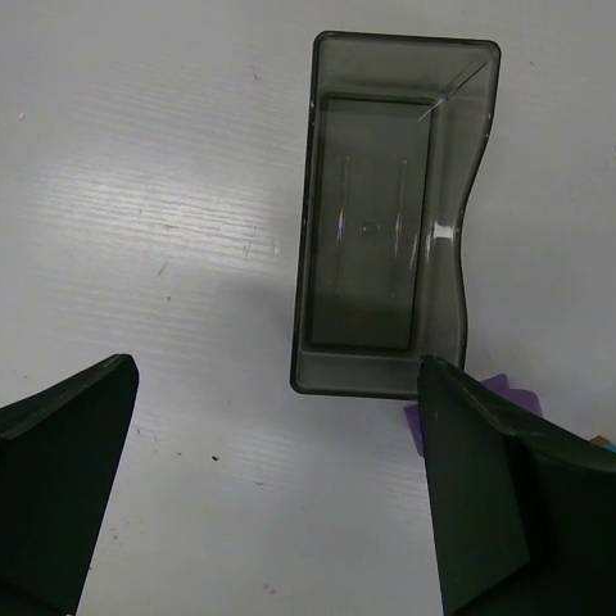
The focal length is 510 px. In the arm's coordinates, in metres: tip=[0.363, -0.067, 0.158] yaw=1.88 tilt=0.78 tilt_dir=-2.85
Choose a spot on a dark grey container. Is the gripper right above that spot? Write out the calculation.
Dark grey container: at (393, 218)
Where the gripper would land: (270, 314)
Error right in the picture ≈ 0.069 m
Error up in the picture ≈ 0.056 m
Picture right, in the arm's axes = (cos(yaw), sin(yaw)) = (cos(1.88), sin(1.88)) = (-0.304, 0.953)
Picture up, in the arm's axes = (-sin(yaw), cos(yaw)) = (-0.953, -0.304)
Move = error right × picture right + error up × picture up = 0.069 × (-0.304, 0.953) + 0.056 × (-0.953, -0.304) = (-0.074, 0.049) m
New position = tip + move = (0.363, -0.067) + (-0.074, 0.049) = (0.289, -0.018) m
Length of the move = √((-0.074)² + 0.049²) = 0.089 m
Lined up (within 0.02 m)? 0.089 ≥ 0.02, so no
